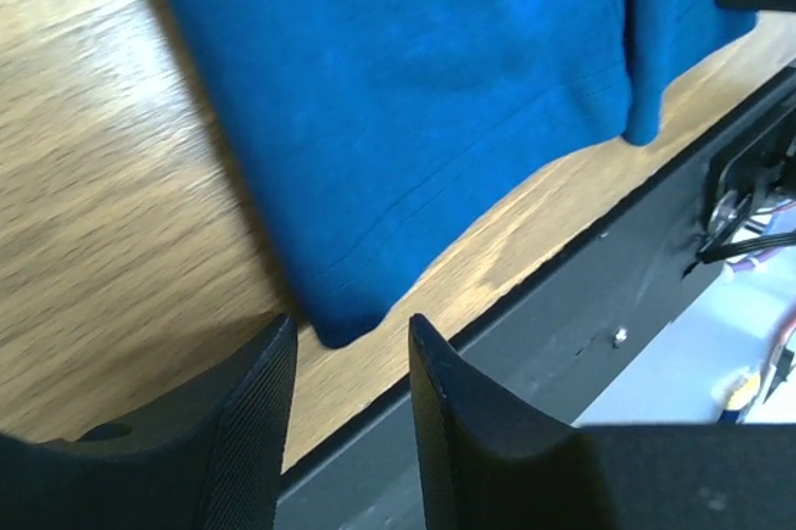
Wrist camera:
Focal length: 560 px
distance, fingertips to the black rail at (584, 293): 157 mm
